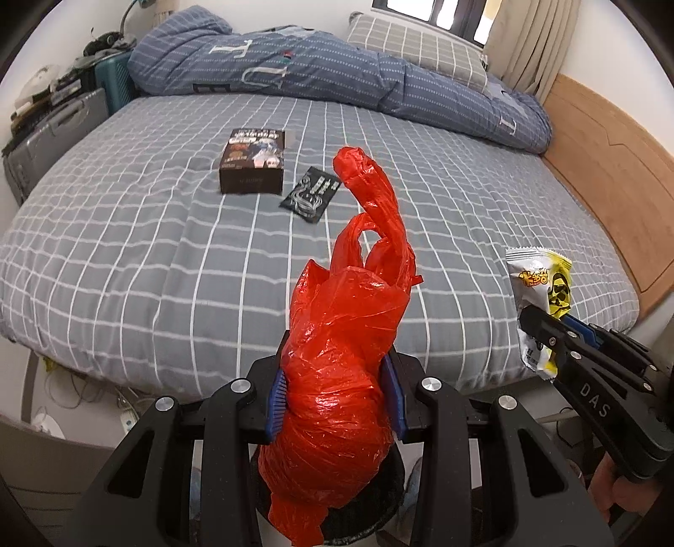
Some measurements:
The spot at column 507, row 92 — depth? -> 82 centimetres
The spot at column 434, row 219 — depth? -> 39 centimetres
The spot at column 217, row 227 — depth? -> 29 centimetres
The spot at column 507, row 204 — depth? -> 51 centimetres
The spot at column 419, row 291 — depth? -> 28 centimetres
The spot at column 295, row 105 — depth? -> 67 centimetres
